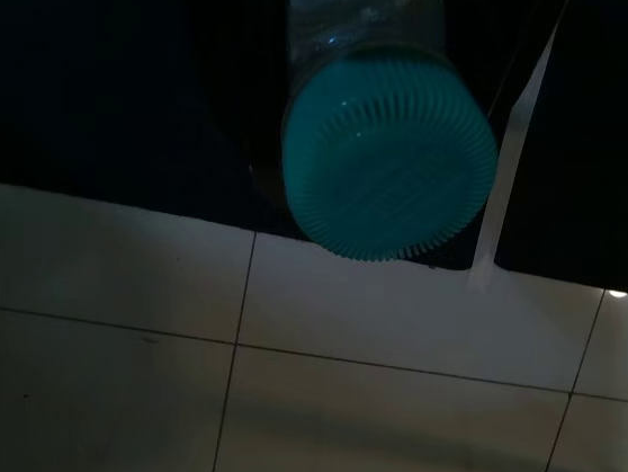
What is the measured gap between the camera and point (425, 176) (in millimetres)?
64

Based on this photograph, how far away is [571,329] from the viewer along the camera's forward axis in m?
0.619

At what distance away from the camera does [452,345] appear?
60.8cm

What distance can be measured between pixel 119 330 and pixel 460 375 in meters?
0.464

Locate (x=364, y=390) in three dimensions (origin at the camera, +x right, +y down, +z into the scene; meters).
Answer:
(0.070, 0.214, 0.615)

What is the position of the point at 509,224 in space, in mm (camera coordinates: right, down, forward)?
(253, -14, 579)

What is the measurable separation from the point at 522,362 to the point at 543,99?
352mm

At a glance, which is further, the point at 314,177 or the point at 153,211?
the point at 153,211

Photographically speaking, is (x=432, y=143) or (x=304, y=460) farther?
(x=304, y=460)

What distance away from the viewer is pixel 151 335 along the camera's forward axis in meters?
0.577

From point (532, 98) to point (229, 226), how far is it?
1.328ft

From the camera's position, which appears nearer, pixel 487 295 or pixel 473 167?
pixel 473 167

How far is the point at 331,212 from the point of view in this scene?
0.215ft

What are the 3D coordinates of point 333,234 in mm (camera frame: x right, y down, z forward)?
(3, 0, 68)

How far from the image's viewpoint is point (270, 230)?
0.560 metres

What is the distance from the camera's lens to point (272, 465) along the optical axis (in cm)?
63.1

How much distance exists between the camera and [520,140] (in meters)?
0.560

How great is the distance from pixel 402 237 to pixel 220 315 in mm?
538

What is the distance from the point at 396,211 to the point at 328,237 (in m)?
0.011

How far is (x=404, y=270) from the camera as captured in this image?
1.912 feet
